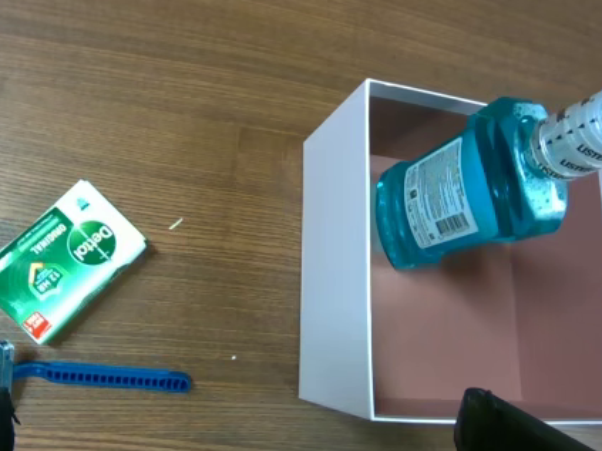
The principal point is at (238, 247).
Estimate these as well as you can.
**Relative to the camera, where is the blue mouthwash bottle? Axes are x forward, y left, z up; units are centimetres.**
(26.0, -13.2, 2.9)

